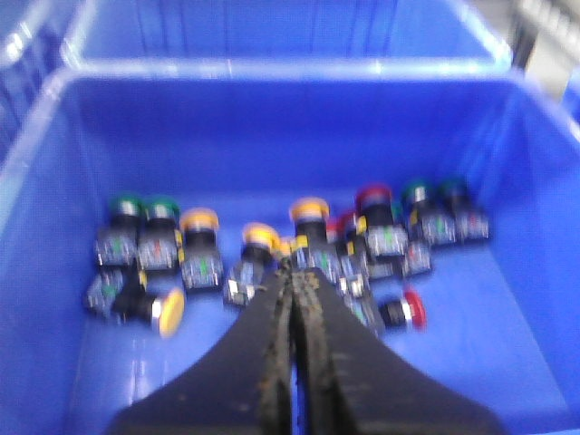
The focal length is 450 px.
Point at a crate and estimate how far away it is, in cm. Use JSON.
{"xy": [436, 35], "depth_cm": 57.6}
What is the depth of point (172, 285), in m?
0.415
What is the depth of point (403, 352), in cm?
39.4
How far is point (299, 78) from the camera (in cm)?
39.5
